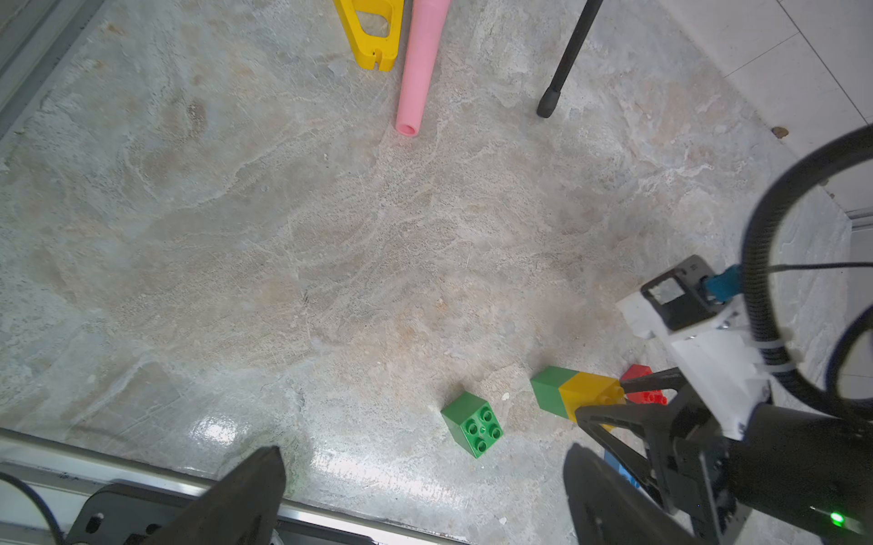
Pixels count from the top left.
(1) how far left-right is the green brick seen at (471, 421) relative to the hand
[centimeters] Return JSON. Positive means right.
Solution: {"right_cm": 3.8}
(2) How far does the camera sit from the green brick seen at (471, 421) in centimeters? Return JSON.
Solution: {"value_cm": 24.4}
